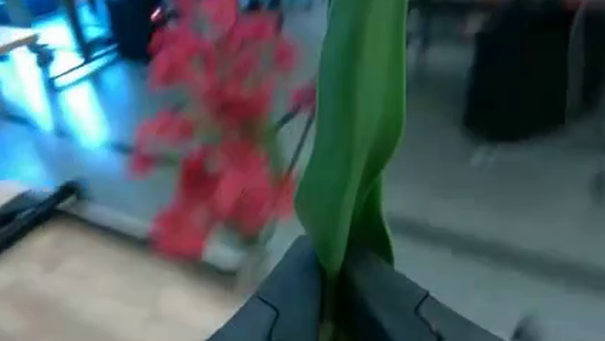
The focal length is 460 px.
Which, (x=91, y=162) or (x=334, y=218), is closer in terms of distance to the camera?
(x=334, y=218)

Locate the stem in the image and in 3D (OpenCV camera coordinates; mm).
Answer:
(362, 100), at (11, -13, 88)

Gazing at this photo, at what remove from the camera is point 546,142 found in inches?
95.86

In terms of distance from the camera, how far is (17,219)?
709mm

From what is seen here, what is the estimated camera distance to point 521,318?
1.550 metres

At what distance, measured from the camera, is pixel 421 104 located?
285.4cm

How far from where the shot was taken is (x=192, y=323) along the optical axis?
0.551 metres

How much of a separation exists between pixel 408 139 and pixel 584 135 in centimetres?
93.0

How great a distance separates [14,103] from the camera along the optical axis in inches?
124.61

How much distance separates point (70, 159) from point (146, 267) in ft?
7.165

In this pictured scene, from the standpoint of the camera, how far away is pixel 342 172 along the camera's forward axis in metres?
0.090

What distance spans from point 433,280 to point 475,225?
0.381 metres

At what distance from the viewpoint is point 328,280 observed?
0.302ft

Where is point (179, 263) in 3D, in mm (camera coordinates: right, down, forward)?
(-172, 130, 636)

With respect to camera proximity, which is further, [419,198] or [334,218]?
[419,198]

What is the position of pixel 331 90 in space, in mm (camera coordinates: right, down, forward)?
(6, -15, 89)

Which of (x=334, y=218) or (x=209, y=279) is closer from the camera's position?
(x=334, y=218)

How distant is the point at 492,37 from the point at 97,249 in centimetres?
211.6
